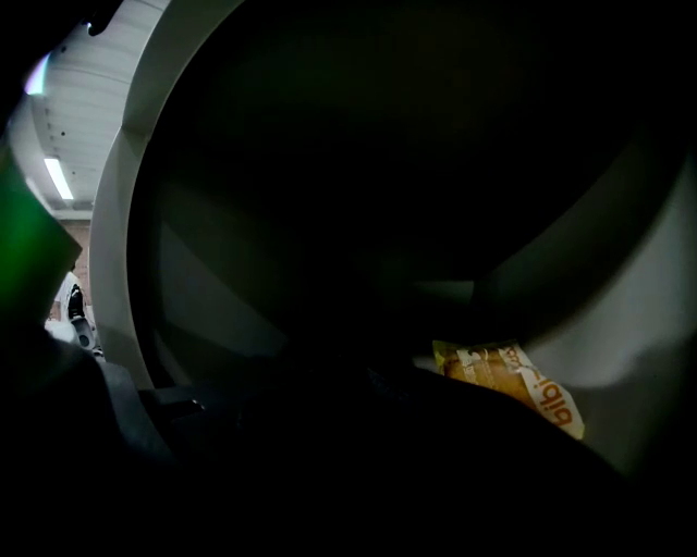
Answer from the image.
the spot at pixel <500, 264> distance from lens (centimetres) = 20.1
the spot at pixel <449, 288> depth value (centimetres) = 33.1
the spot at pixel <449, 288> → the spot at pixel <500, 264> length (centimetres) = 13.8
